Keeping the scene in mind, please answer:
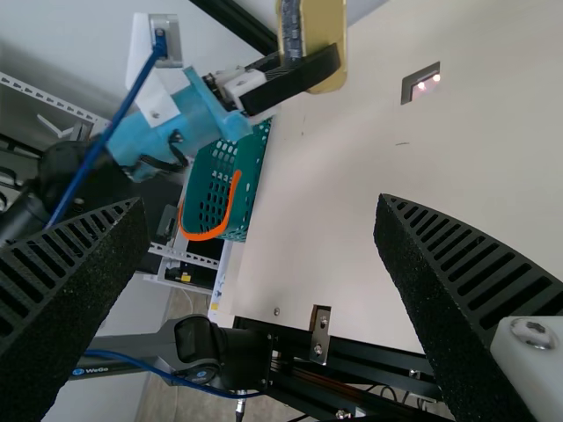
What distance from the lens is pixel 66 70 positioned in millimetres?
1147

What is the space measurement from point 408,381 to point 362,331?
3.19 inches

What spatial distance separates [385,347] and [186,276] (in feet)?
4.138

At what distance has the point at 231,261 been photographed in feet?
2.662

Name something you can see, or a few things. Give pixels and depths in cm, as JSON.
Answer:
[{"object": "rectangular cutout", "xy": [420, 83], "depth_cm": 51.5}]

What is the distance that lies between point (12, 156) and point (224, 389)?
47.40 inches

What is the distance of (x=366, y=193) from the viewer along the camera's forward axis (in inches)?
20.88

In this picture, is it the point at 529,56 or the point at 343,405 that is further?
the point at 343,405

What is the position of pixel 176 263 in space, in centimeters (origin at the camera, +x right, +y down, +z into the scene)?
(-50.6, 25.1, 164.7)

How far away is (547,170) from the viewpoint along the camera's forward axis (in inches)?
13.72

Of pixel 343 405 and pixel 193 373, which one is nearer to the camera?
pixel 343 405

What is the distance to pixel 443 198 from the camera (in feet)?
1.402

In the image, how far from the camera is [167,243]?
1333 mm

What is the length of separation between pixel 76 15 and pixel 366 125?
0.843 meters

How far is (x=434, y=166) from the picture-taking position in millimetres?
453

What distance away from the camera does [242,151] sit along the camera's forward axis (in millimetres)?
783

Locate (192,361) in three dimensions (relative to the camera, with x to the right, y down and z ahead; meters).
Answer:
(-0.128, 0.215, 0.489)
